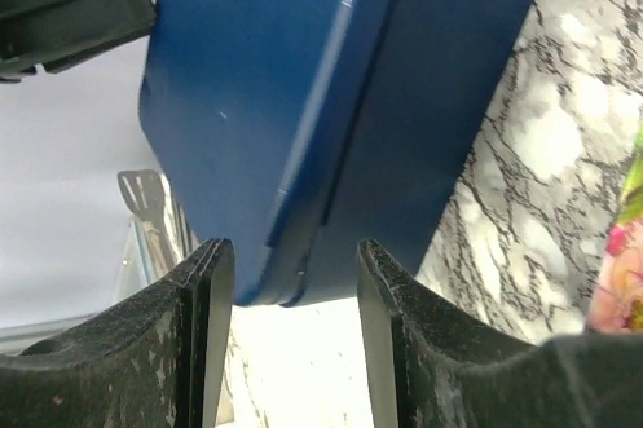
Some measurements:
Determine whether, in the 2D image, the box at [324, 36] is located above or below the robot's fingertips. above
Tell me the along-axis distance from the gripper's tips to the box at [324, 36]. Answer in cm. around 3.8 cm
